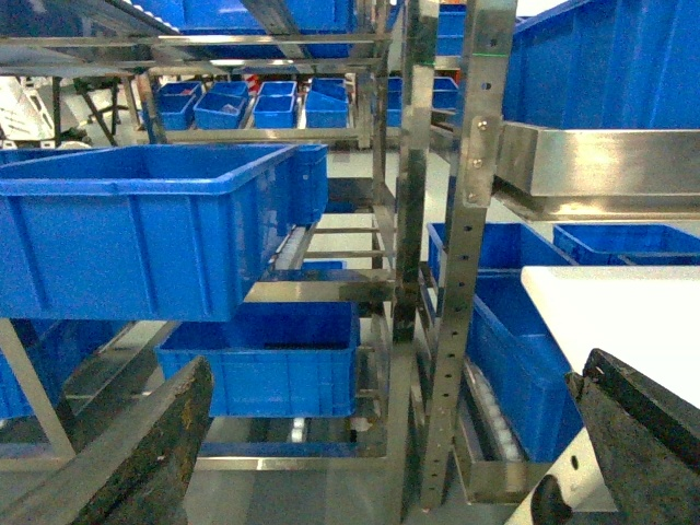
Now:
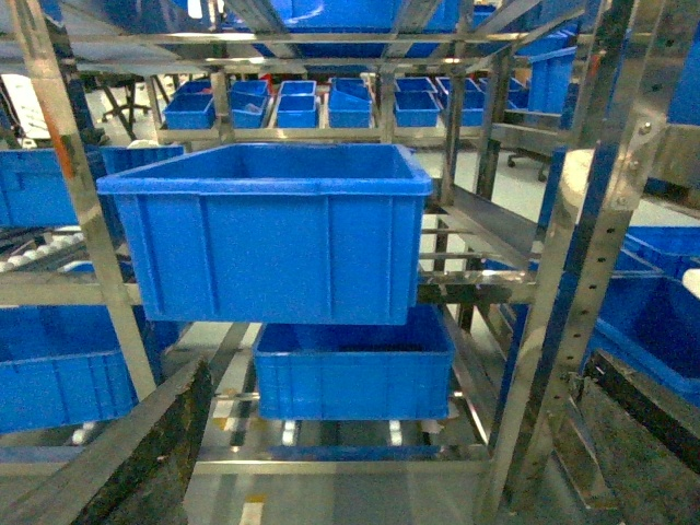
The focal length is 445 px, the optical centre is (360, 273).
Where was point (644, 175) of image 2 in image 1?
[490, 173]
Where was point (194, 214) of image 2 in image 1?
[8, 215]
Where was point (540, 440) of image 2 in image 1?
[437, 436]
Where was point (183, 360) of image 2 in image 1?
[123, 359]
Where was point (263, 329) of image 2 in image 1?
[175, 327]
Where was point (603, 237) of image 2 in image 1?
[462, 235]
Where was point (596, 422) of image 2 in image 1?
on the gripper
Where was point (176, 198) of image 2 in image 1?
out of view
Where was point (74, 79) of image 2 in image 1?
out of view
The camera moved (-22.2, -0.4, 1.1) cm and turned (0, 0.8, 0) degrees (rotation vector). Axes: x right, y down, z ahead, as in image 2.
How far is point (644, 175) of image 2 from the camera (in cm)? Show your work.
In image 1: (490, 173)
Lens distortion: small
Corrected for the turn = (490, 173) rotated by (0, -0.8, 0) degrees = (483, 173)
Disparity in x = 483 - 644 = -161 px
Pixels from centre = 483 - 360 = 123 px
Depth = (focal length × move right - pixels from centre × move ahead) / disparity = (445 × (-22.2) - 123 × 1.1) / (-161) = (-9879 - 135.3) / (-161) = -10014.3 / (-161) = 62.2 cm
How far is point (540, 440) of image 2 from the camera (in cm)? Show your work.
In image 1: (437, 436)
Lens distortion: small
Corrected for the turn = (437, 436) rotated by (0, -0.8, 0) degrees = (431, 436)
Disparity in x = 431 - 540 = -109 px
Pixels from centre = 431 - 360 = 71 px
Depth = (focal length × move right - pixels from centre × move ahead) / disparity = (445 × (-22.2) - 71 × 1.1) / (-109) = (-9879 - 78.1) / (-109) = -9957.1 / (-109) = 91.3 cm
